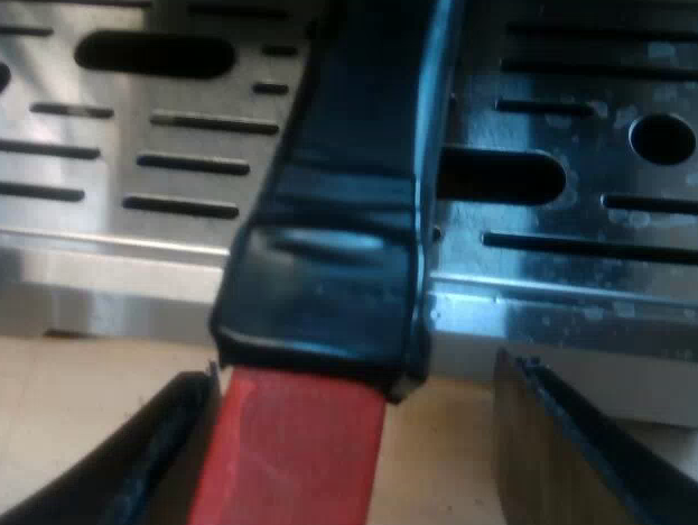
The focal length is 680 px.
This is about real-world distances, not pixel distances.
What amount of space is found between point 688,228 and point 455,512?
11.0cm

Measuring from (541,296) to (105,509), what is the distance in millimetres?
136

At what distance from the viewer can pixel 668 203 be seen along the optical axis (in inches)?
7.54

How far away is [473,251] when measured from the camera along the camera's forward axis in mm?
191

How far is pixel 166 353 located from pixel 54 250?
0.060 metres

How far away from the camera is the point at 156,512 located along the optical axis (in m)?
0.086

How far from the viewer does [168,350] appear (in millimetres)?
248

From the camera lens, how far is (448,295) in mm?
187

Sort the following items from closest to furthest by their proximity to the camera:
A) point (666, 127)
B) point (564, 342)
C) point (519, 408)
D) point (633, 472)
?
point (633, 472) < point (519, 408) < point (564, 342) < point (666, 127)

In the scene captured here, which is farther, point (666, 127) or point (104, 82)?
point (104, 82)

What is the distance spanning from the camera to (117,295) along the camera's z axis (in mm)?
205

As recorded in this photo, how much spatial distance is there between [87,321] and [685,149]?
18.9 cm

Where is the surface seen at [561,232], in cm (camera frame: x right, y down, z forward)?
(5.9, -0.8, 19.0)

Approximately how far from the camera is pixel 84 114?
0.740 ft

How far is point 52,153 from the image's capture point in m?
0.220

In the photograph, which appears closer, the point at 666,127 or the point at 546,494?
the point at 546,494

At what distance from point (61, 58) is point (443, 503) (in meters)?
0.195

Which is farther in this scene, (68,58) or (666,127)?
(68,58)

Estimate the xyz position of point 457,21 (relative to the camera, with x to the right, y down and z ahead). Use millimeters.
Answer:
(35, -77, 221)

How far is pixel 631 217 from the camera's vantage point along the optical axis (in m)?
0.190

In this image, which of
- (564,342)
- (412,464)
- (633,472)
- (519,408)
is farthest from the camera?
(412,464)

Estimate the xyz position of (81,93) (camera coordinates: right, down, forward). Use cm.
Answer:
(-8.8, -5.5, 22.9)

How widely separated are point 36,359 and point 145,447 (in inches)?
7.25
